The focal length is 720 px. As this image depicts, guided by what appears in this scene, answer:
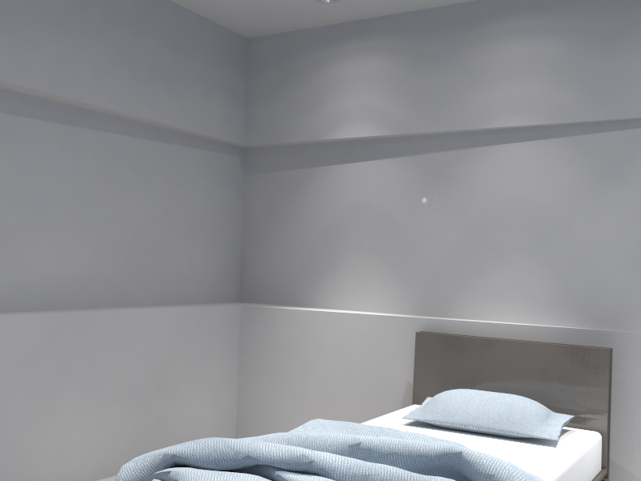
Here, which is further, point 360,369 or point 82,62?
point 360,369

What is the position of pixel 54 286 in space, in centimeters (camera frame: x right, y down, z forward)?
(-140, 24, 373)

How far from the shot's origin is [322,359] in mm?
4463

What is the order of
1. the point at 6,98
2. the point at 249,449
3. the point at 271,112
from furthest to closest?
1. the point at 271,112
2. the point at 6,98
3. the point at 249,449

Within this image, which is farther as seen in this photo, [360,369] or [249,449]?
[360,369]

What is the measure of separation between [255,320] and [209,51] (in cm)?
177

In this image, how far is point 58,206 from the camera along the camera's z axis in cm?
374

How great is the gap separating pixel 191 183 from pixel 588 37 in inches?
98.0

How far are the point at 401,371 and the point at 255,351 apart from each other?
99 centimetres

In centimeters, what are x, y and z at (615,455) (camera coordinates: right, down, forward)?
(151, 110, 376)

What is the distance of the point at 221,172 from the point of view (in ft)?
16.1

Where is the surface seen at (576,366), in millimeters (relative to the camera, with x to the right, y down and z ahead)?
(1288, 634, 3677)

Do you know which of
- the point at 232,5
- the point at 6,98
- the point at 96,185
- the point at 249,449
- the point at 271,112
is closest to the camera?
the point at 249,449

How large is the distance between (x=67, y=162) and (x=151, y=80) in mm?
737

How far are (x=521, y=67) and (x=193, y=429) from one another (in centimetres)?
287

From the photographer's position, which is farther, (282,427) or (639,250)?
(282,427)

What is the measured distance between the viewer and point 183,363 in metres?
4.30

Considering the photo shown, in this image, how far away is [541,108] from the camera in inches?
157

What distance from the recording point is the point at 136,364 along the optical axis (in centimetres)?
399

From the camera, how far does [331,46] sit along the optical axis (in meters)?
4.67

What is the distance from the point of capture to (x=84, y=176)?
153 inches

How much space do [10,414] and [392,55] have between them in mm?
2959

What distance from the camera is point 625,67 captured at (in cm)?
380
